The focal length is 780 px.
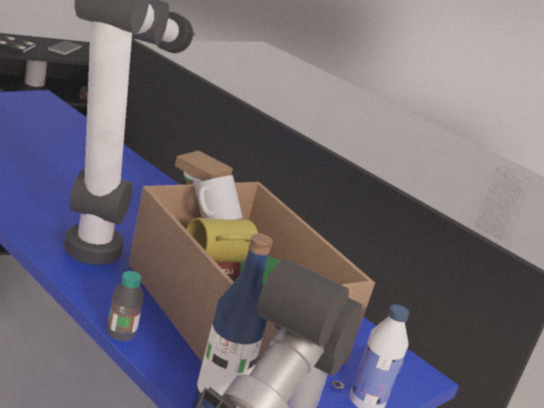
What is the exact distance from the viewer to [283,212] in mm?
1520

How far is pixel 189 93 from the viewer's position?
2.21m

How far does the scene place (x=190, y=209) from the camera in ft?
5.01

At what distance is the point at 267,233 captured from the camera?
1568mm

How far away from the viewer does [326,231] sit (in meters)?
1.92

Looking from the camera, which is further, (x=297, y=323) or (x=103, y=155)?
(x=103, y=155)

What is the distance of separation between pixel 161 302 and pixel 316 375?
395 millimetres

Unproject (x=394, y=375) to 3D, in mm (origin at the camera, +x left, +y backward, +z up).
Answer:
(-197, -1269, -275)

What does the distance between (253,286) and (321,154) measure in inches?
33.45

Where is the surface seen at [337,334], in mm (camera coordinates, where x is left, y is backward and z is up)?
(-82, -982, -163)

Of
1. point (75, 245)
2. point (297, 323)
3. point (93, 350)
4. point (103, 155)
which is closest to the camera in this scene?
point (297, 323)

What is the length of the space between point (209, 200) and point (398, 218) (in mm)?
498

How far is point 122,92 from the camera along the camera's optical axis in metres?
1.31

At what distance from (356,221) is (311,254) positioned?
41.8 centimetres

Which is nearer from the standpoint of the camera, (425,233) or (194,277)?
(194,277)

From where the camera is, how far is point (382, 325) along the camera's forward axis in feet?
4.10

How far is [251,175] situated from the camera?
6.820 feet
